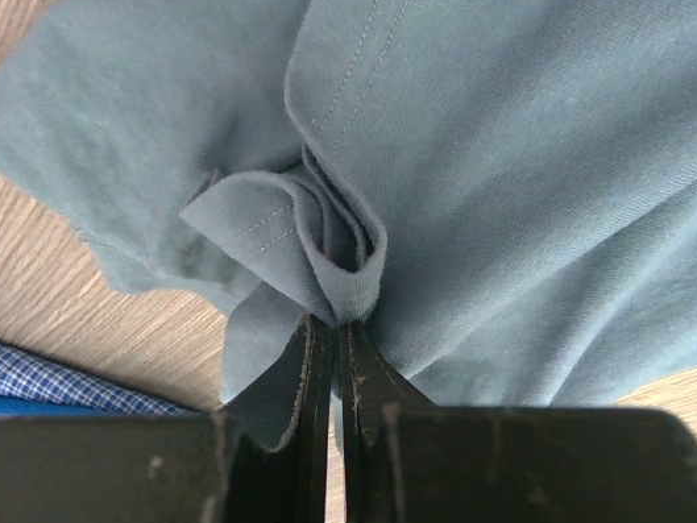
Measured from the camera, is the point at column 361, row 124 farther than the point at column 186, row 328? Nope
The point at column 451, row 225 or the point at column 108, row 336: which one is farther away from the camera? The point at column 108, row 336
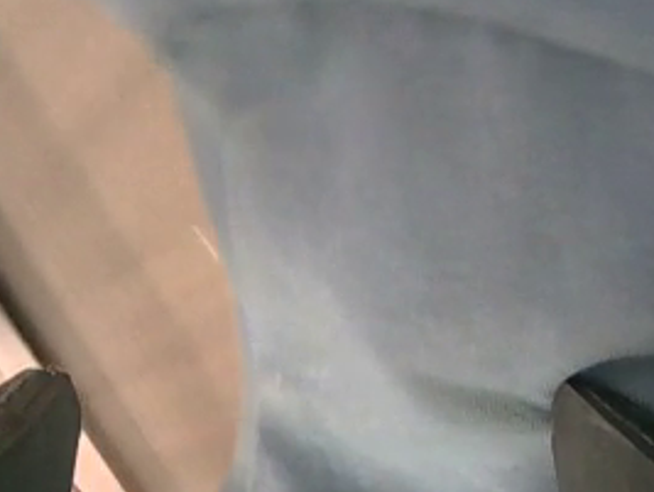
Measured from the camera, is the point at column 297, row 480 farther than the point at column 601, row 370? Yep
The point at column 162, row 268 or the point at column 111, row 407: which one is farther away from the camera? The point at column 111, row 407
